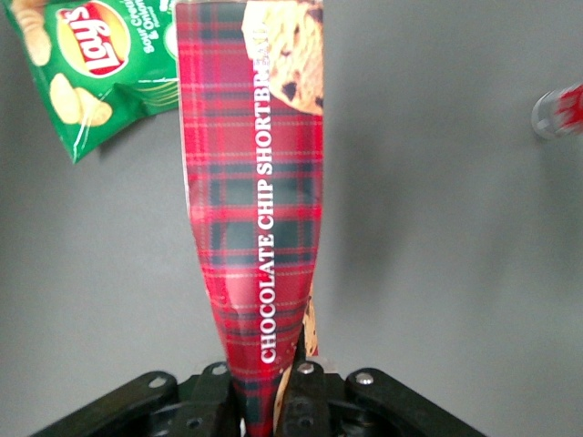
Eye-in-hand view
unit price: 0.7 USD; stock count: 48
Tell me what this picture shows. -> A black gripper holds a package of chocolate chip shortbread above a grey surface, with a green bag of chips and a partly visible clear and red item nearby.
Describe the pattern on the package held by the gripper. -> It has a red tartan plaid pattern with dark crossing bands.
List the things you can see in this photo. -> There is a red tartan shortbread package, a green Lay's chip bag, part of a clear and red object, and a black gripper on a grey surface.
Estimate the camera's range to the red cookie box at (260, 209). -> 0.100 m
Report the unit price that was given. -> The unit price is 0.7 USD.
